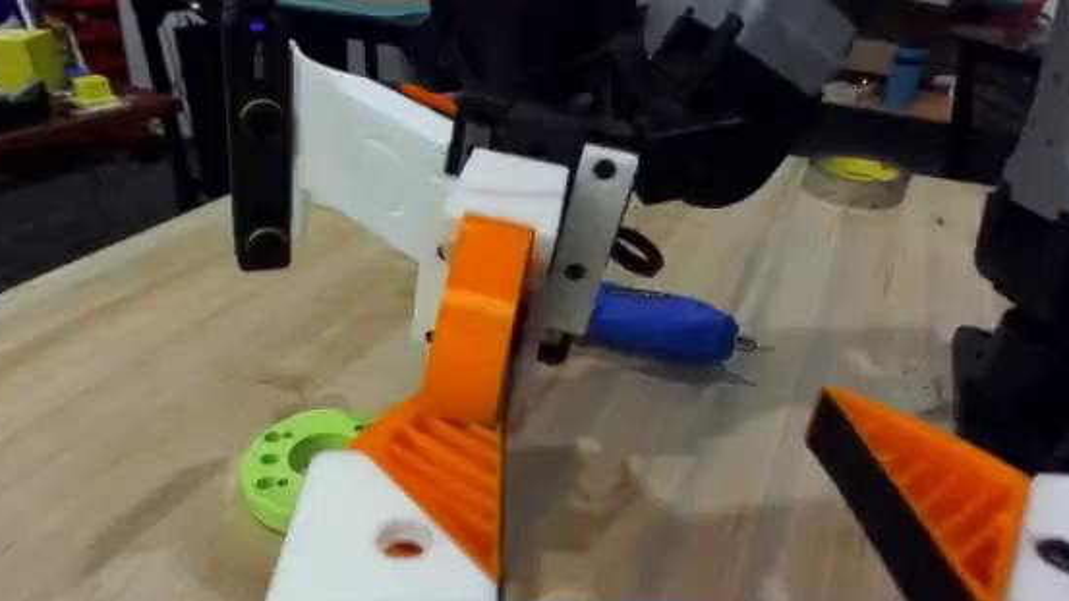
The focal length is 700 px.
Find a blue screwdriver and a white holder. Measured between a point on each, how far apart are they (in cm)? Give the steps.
Blue screwdriver: at (664, 323), depth ≈ 48.3 cm
White holder: at (352, 569), depth ≈ 14.0 cm
Gap across the image ≈ 16.0 cm
Depth gap = 48.3 − 14.0 = 34.3 cm
Straight-line distance = √(gap across the image² + depth gap²) = √(16.0² + 34.3²) = 37.8 cm
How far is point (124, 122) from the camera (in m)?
1.42
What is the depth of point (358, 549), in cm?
14.9
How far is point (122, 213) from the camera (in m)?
2.94
